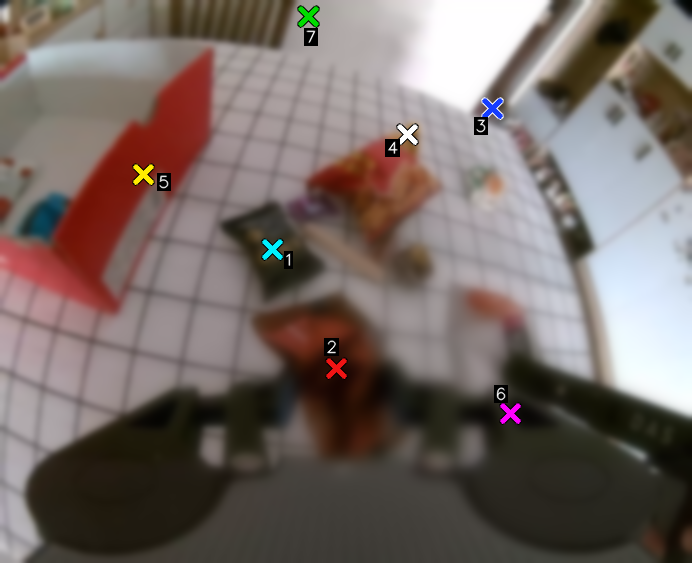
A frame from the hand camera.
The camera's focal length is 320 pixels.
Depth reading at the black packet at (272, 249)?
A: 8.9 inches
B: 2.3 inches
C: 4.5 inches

A

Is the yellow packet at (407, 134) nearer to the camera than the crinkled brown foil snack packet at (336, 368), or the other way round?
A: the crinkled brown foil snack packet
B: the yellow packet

A

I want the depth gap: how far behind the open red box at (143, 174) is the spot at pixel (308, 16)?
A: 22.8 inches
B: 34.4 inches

A

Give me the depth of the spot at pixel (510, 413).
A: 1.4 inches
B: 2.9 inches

B

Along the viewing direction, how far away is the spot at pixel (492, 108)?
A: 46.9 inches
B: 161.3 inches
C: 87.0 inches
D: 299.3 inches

C

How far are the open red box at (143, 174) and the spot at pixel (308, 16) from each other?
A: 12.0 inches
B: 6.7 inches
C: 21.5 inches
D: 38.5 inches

D

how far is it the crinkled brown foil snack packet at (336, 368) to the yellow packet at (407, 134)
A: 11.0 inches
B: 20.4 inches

A

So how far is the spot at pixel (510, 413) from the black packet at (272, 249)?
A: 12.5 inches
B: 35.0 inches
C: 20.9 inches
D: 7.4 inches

D

